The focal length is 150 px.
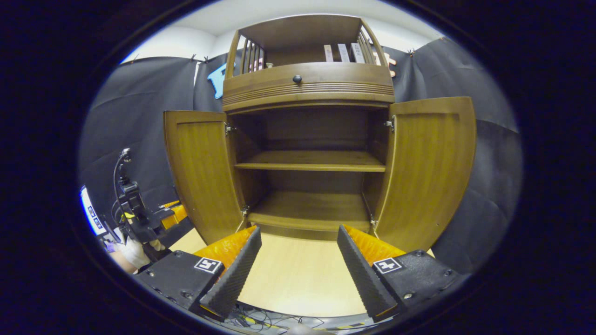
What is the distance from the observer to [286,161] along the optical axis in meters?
0.539

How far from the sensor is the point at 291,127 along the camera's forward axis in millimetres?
733

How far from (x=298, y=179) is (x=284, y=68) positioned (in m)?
0.646

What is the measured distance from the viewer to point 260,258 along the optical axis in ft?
1.493

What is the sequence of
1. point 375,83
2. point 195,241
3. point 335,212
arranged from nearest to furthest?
point 375,83
point 195,241
point 335,212

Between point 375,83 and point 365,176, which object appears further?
point 365,176

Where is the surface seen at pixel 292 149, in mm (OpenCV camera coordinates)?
(-31, -125, 753)

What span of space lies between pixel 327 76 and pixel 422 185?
15.57 inches

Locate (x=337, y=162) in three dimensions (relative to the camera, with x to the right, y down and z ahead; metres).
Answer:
(0.133, -0.035, 0.492)

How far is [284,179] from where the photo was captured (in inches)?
33.91

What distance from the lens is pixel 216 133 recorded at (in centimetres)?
40.9

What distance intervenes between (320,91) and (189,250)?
788 millimetres

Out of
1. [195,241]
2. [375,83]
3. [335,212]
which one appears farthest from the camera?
[335,212]

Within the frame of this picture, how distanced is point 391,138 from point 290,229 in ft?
1.874

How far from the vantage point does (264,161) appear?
1.849ft

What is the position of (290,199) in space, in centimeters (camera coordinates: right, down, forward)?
(-4.5, 17.5, 78.2)

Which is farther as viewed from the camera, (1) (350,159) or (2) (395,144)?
(1) (350,159)

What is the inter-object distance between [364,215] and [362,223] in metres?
0.067

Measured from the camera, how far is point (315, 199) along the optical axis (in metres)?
0.775

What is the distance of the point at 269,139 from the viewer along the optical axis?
77.7cm

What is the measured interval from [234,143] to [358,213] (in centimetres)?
62.3

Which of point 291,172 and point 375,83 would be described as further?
point 291,172

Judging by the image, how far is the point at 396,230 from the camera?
12.36 inches
